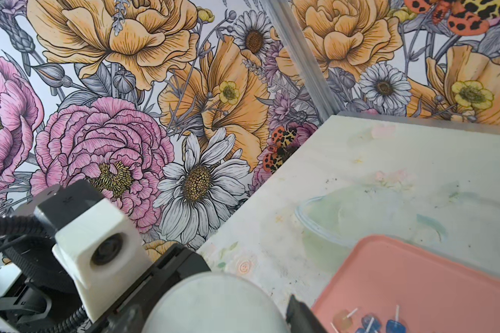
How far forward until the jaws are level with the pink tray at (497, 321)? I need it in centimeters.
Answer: 12.5 centimeters
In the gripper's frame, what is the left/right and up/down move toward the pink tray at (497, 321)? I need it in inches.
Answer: right 12.4 inches; down 7.3 inches
